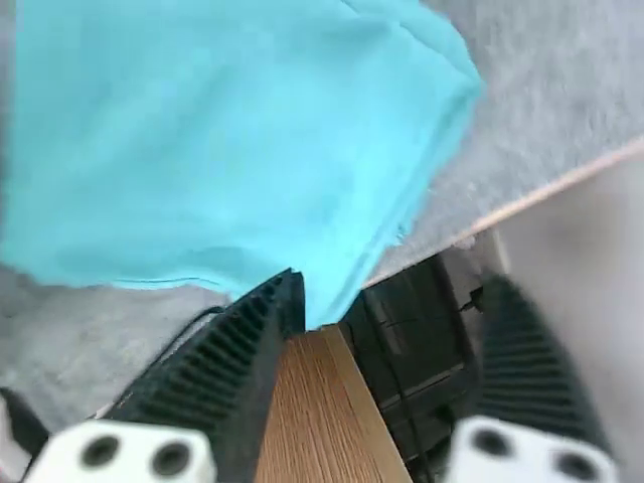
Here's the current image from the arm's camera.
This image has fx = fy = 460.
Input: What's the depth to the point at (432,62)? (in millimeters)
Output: 206 millimeters
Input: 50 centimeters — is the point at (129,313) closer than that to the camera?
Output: Yes
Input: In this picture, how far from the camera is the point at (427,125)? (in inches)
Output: 8.5 inches
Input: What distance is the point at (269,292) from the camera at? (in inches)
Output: 4.9 inches
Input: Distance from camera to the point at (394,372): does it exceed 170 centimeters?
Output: No
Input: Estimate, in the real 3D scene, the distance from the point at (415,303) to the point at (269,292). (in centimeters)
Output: 96.9 centimeters
